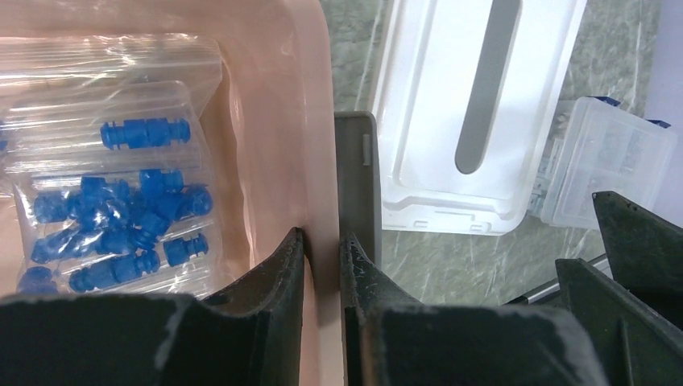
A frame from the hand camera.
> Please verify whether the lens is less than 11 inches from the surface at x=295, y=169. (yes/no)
Yes.
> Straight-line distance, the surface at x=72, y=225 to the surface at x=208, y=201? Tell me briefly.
The distance separating the surface at x=72, y=225 and the surface at x=208, y=201 is roughly 2.2 inches.
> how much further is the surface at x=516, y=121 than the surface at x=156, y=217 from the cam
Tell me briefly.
The difference in camera distance, the surface at x=516, y=121 minus the surface at x=156, y=217, is 7.3 inches.
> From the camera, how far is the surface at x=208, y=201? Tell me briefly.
Along the camera's viewing axis, the surface at x=208, y=201 is 6.6 inches out.
